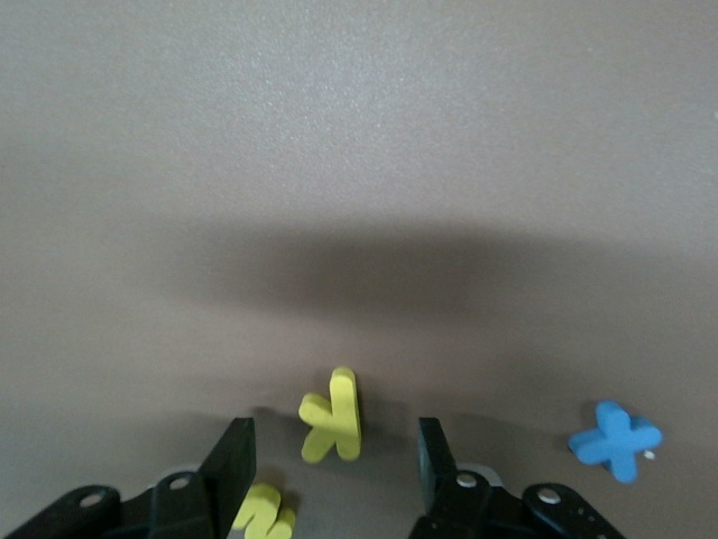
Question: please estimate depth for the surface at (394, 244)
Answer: Its depth is about 149 mm.

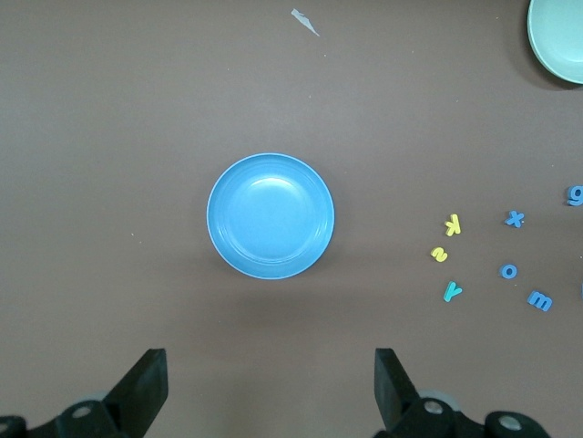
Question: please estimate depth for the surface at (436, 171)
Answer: Its depth is about 568 mm.

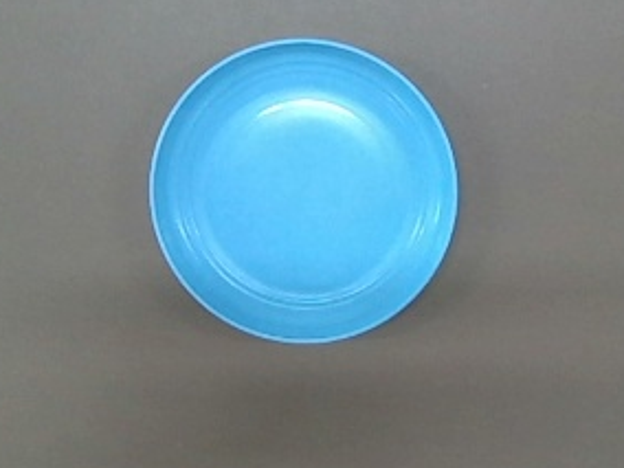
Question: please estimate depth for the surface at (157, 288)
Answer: Its depth is about 588 mm.

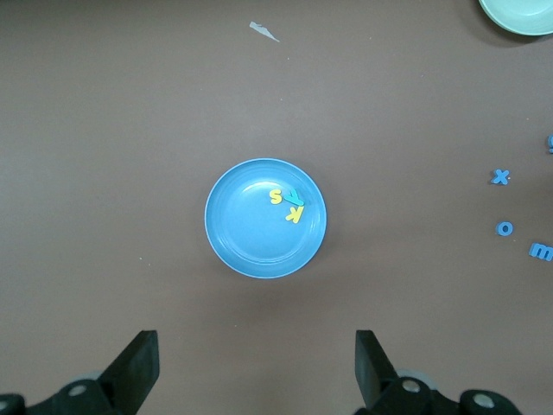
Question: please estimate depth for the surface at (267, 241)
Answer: Its depth is about 563 mm.

